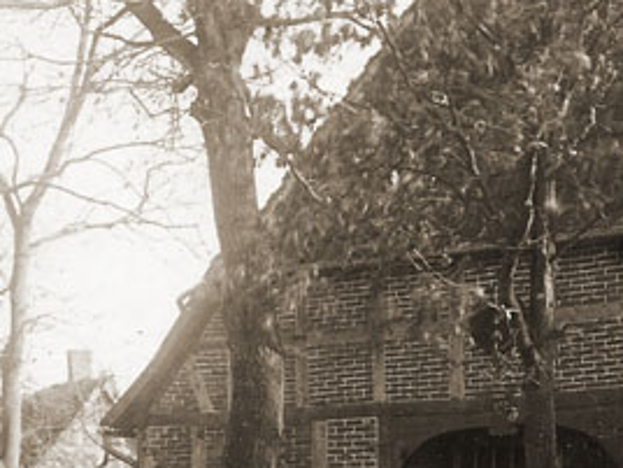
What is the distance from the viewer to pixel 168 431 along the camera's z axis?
1772 cm

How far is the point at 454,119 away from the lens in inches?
438

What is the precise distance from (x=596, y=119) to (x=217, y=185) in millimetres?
2896

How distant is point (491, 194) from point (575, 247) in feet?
13.5

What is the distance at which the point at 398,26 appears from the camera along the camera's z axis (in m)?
11.6

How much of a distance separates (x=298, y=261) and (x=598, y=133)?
2639mm

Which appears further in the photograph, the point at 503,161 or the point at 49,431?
the point at 49,431

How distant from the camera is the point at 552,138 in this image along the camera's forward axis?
1112 centimetres

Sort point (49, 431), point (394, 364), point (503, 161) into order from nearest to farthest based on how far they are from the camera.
point (503, 161) < point (394, 364) < point (49, 431)

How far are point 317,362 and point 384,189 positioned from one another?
5143 mm

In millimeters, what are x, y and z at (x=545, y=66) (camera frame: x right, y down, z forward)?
(1551, -1114, 10806)

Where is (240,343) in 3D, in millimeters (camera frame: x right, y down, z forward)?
(-530, 826, 12401)

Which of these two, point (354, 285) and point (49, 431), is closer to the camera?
point (354, 285)

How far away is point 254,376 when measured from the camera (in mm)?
12339

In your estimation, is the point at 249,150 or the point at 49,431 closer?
the point at 249,150

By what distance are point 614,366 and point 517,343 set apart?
3328 millimetres

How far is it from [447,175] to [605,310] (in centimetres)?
399

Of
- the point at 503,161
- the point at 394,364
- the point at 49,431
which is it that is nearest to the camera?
the point at 503,161

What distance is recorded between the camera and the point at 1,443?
103ft

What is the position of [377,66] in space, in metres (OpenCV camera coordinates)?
(0.54, -1.36, 13.31)

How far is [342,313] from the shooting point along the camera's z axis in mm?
16615

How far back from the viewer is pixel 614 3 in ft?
36.2

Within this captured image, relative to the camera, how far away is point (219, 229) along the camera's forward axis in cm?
1251
